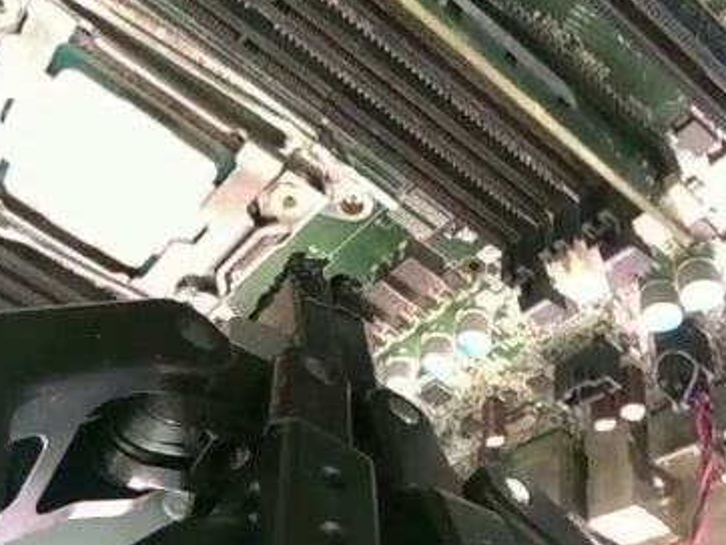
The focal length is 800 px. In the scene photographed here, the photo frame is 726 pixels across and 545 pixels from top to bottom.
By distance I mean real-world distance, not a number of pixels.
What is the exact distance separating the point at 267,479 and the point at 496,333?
0.123 m

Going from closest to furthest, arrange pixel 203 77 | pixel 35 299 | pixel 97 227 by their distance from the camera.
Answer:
pixel 203 77 < pixel 97 227 < pixel 35 299

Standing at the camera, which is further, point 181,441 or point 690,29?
point 690,29

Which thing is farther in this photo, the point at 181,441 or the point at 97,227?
the point at 97,227

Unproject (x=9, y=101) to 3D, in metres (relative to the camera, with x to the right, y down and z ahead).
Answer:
(-0.075, -0.036, 0.164)

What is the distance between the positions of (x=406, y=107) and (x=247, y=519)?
0.097m

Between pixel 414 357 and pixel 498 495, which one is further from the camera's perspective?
pixel 414 357

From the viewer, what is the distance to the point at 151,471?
0.103 metres

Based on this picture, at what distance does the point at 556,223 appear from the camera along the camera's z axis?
16.8cm

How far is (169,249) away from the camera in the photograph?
0.187 m

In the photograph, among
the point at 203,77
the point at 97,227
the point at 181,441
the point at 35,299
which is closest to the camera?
the point at 181,441

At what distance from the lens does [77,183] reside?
17.5cm

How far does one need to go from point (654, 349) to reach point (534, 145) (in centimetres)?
6.8

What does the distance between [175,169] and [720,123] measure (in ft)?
0.338

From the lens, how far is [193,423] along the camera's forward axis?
0.105 meters

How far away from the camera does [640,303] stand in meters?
0.183

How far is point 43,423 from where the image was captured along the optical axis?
3.34 inches

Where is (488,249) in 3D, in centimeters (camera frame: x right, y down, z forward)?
(2.7, -0.5, 18.4)

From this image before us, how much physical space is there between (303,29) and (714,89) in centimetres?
7.0

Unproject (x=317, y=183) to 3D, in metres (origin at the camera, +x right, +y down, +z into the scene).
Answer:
(-0.010, -0.019, 0.174)

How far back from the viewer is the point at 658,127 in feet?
0.521

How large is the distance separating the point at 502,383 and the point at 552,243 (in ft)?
0.200

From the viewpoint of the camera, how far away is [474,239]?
183mm
